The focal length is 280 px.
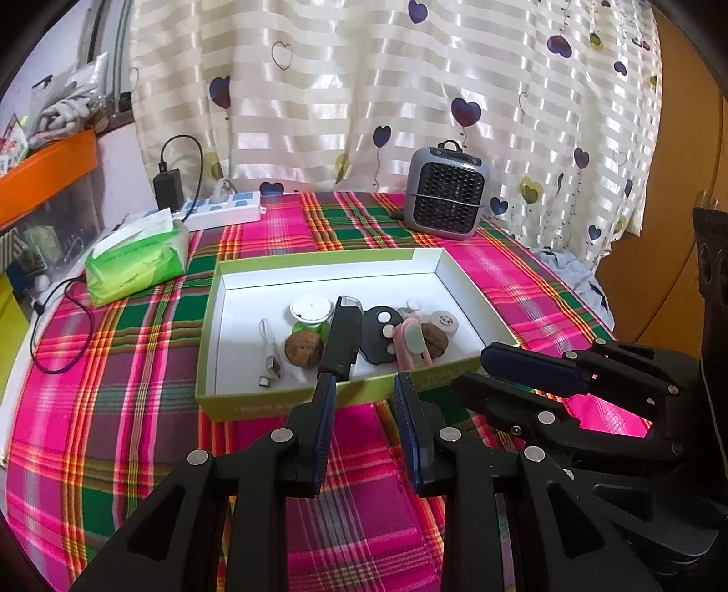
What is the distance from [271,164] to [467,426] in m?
0.484

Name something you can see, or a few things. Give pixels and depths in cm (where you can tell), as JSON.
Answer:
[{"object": "grey mini heater", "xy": [448, 194], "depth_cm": 36.1}, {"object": "white cable", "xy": [271, 355]}, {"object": "white power strip", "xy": [223, 210], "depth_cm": 36.1}, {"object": "round white cap", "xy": [444, 321], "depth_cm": 23.8}, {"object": "black cord", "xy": [88, 329]}, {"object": "green tissue pack", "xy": [137, 262], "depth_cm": 23.5}]

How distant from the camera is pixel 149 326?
0.214 metres

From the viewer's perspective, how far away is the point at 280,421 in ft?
0.567

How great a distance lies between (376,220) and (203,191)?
0.316m

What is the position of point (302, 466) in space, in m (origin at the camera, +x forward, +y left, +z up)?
(0.069, 0.018, -0.045)

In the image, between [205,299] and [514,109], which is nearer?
[205,299]

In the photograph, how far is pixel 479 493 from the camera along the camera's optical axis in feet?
0.173

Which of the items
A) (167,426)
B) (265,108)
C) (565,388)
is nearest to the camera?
(565,388)

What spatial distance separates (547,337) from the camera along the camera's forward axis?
0.869 feet

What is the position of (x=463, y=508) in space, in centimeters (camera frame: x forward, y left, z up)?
(4.9, -2.3, -4.6)

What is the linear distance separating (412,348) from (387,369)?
0.031 metres

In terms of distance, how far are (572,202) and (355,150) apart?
28.24 inches

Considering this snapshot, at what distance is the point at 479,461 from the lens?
64 mm

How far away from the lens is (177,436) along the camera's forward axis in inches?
5.86

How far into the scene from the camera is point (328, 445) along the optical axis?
86 millimetres

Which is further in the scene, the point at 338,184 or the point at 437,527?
the point at 338,184

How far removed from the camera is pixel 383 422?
18.3 centimetres
